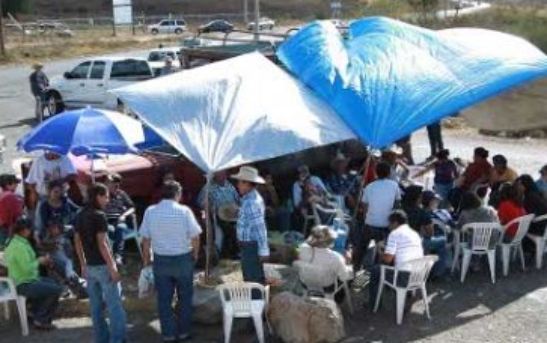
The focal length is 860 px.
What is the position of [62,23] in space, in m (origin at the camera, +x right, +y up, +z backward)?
(-15.47, 10.99, -65.82)

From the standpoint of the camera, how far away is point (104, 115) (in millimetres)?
11648

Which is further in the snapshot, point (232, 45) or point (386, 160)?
point (232, 45)

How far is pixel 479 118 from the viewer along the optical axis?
46.4 feet

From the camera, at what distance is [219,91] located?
32.9ft

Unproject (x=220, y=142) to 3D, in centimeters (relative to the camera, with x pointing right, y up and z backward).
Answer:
(-56, 32, -945)

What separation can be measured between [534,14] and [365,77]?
35.0 meters

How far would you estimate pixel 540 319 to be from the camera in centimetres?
876

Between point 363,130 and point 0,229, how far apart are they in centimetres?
431

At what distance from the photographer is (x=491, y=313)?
897 centimetres

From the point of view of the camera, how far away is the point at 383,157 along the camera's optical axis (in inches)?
476

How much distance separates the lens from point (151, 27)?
61.8m

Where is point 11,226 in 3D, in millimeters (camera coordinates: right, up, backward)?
(-2939, -621, -10137)

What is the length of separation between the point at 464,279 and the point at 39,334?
15.4 ft

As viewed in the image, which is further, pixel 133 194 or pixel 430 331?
pixel 133 194

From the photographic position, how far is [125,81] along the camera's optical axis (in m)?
22.5

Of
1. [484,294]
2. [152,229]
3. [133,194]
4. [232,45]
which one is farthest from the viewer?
[232,45]

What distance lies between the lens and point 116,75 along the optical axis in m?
22.7

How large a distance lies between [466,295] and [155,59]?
19562 mm

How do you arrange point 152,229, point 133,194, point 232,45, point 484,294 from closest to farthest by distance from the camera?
point 152,229 → point 484,294 → point 133,194 → point 232,45

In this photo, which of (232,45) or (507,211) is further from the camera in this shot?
(232,45)

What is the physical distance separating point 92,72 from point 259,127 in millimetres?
14020

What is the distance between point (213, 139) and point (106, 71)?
45.3 ft
